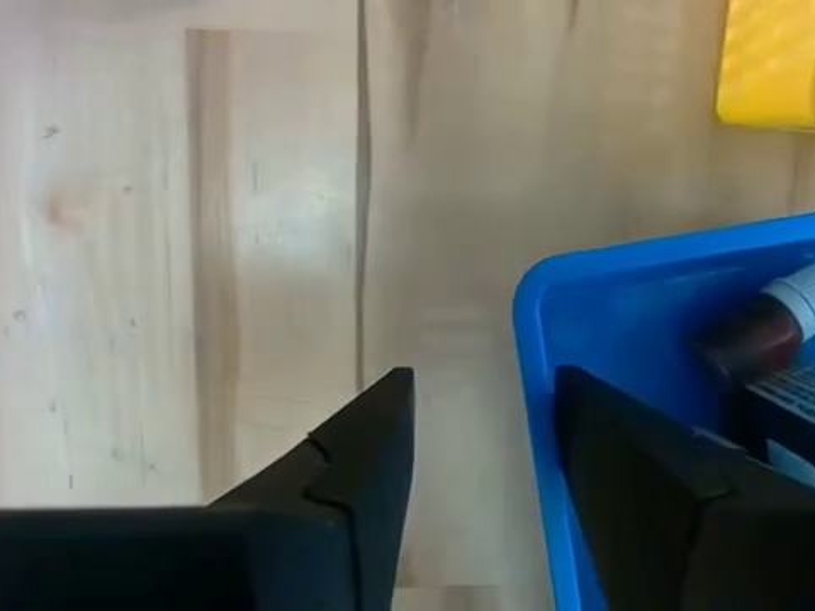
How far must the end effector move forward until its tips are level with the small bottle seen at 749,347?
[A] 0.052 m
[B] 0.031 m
B
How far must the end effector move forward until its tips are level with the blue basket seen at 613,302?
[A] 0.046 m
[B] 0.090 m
A
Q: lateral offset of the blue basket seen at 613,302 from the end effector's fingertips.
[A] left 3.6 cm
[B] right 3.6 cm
B
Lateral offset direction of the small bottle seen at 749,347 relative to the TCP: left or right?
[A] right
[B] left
A
